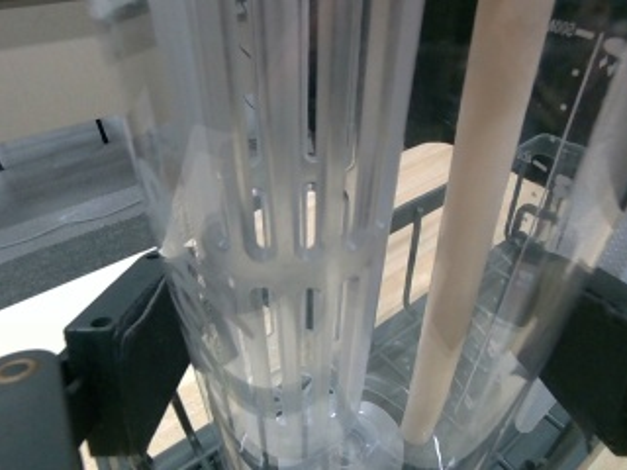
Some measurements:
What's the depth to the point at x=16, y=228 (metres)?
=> 1.43 m.
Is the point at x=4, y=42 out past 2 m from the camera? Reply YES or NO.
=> NO.
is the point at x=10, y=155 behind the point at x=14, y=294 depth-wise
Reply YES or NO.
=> YES.
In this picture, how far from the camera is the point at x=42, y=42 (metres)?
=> 1.12 m.
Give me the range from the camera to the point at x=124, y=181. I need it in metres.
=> 1.66 m.
